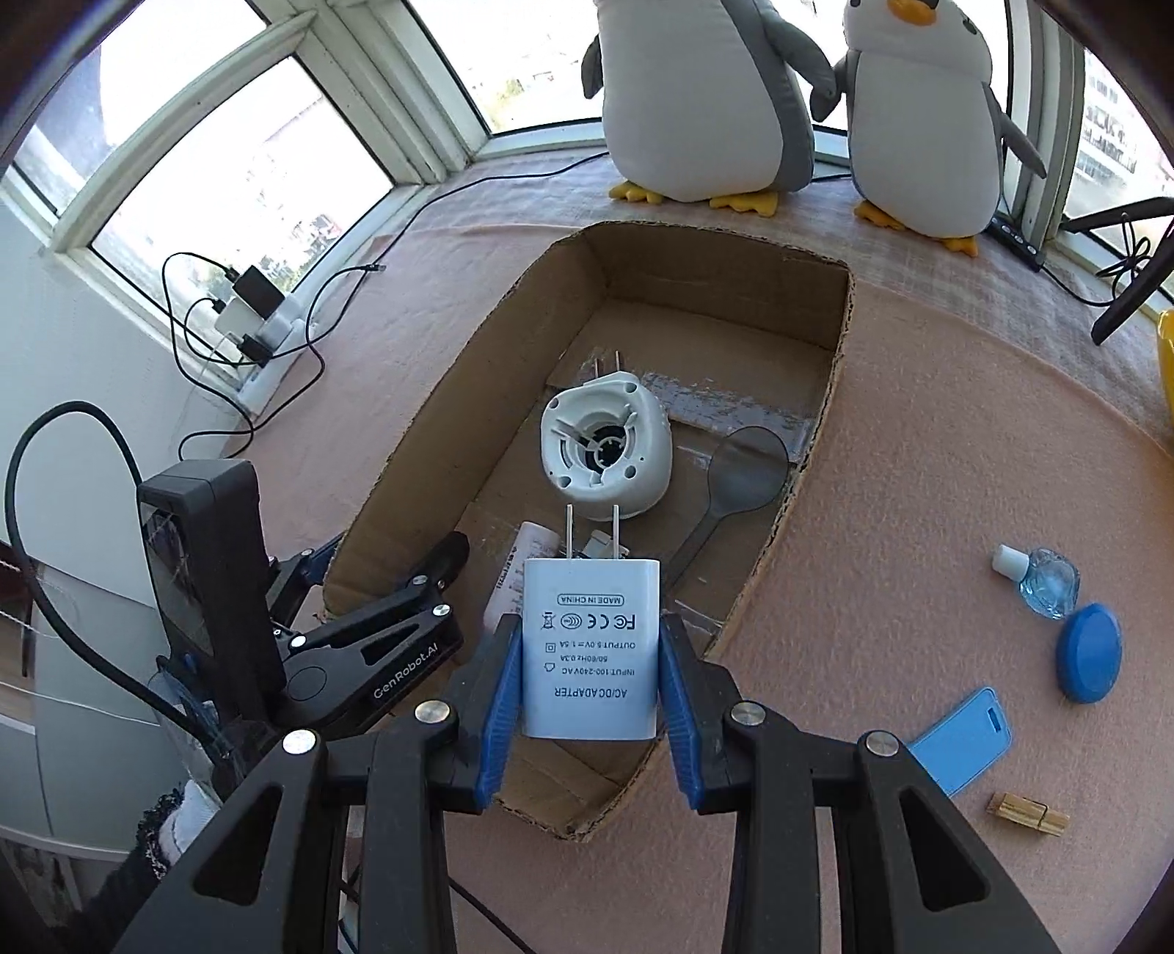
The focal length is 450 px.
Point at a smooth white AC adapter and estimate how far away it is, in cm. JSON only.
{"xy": [589, 650], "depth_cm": 10.3}
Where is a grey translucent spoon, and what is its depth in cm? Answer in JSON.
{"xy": [734, 489], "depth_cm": 20.3}
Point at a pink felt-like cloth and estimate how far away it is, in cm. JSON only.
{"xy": [954, 478], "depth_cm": 17.0}
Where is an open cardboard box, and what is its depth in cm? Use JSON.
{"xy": [734, 337], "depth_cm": 23.5}
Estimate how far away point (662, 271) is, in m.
0.237
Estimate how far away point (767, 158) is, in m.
0.239
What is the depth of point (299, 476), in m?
0.335
